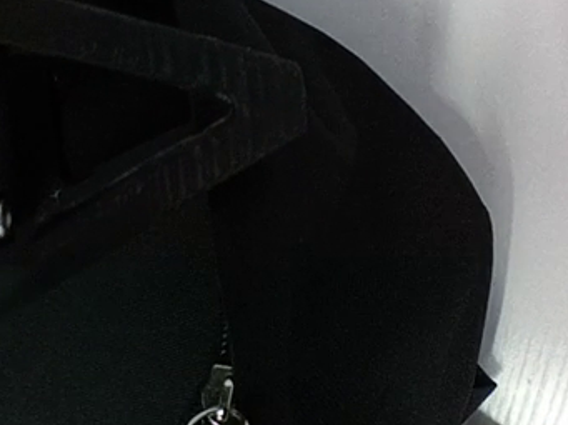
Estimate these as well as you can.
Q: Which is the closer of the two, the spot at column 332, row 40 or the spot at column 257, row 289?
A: The spot at column 257, row 289
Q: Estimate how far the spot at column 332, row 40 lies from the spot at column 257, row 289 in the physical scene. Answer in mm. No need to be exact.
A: 124 mm
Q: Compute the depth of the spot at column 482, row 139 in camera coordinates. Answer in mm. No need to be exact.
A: 213 mm
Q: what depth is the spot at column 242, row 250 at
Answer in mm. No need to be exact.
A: 138 mm
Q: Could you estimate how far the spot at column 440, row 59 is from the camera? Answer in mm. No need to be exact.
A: 221 mm
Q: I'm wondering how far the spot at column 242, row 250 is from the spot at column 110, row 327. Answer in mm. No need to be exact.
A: 54 mm
